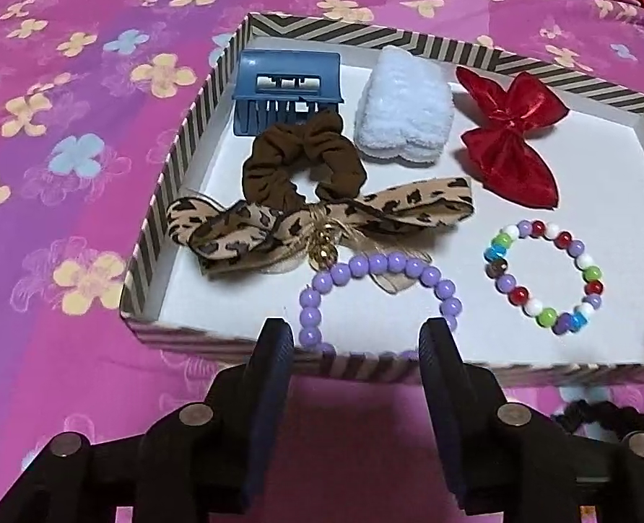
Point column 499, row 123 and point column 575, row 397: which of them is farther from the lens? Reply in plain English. In terms of distance to the camera, between point column 499, row 123 and point column 575, row 397 the larger belongs to point column 499, row 123.
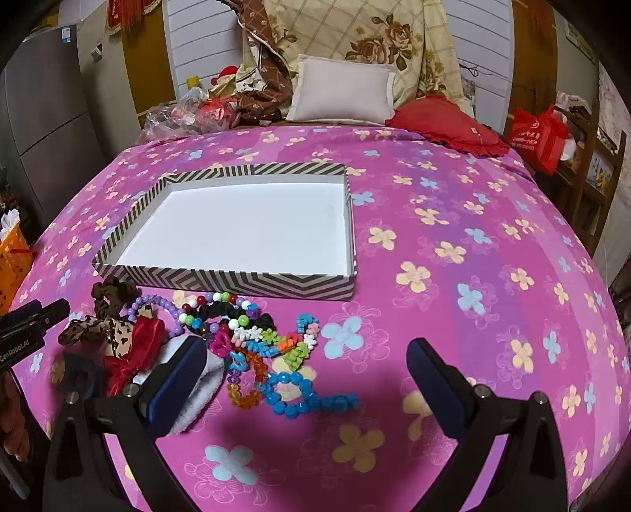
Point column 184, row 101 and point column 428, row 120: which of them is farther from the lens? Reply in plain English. In terms of distance to the camera, between point column 184, row 101 and point column 428, row 120 the larger belongs to point column 184, row 101.
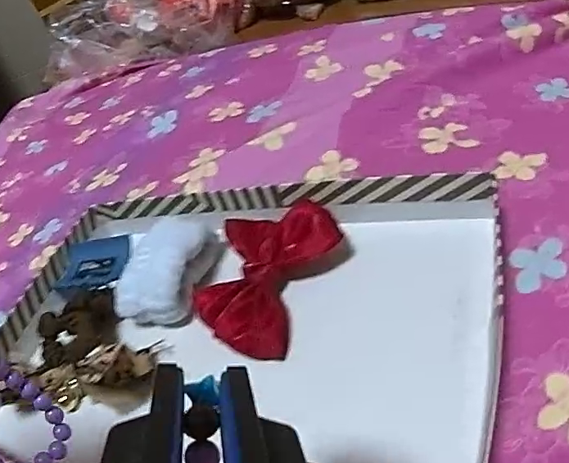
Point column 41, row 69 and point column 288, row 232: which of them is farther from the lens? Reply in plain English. In terms of distance to the camera, between point column 41, row 69 and point column 288, row 232 the larger belongs to point column 41, row 69.
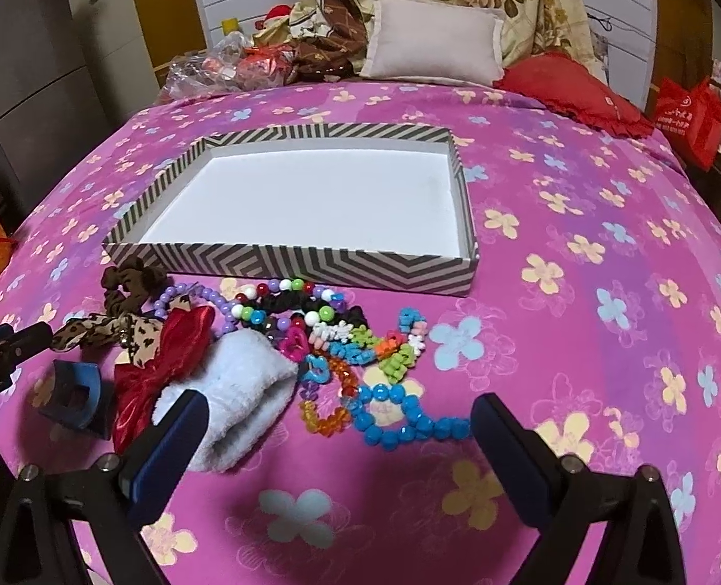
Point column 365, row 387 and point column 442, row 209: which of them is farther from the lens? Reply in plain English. In terms of distance to the camera, between point column 365, row 387 and point column 442, row 209 the larger belongs to point column 442, row 209.
